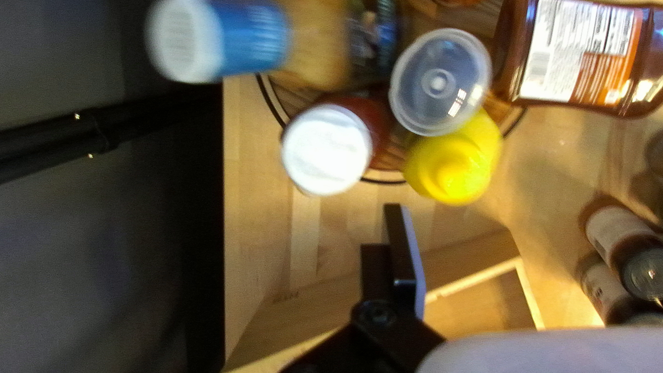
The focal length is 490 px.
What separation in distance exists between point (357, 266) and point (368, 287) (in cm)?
39.9

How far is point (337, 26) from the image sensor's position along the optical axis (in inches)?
12.32

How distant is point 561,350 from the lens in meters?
0.076

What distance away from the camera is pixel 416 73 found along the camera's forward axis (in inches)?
11.39

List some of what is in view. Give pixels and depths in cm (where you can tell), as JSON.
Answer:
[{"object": "white-capped bottle", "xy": [327, 149], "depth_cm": 29.2}, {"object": "yellow bottle", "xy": [455, 165], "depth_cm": 29.6}, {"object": "clear-lidded jar", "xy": [441, 81]}, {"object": "blue-capped bottle", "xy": [315, 32], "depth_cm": 31.1}]

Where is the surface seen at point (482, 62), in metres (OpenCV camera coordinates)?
(0.088, -0.073, 0.287)

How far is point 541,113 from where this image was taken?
1.424 ft

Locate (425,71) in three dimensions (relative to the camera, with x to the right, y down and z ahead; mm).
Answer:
(55, -67, 288)

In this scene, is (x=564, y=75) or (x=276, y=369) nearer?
(x=564, y=75)

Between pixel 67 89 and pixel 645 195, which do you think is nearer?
pixel 645 195

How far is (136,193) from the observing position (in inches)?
24.72

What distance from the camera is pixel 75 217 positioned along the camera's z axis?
1.736 ft

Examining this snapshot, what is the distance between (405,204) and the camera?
483 millimetres

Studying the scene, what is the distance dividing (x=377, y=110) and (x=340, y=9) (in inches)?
2.68

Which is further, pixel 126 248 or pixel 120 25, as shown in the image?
pixel 126 248

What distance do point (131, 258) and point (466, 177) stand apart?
48.0 centimetres

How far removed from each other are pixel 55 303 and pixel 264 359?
0.807 ft

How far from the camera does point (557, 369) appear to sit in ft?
0.239
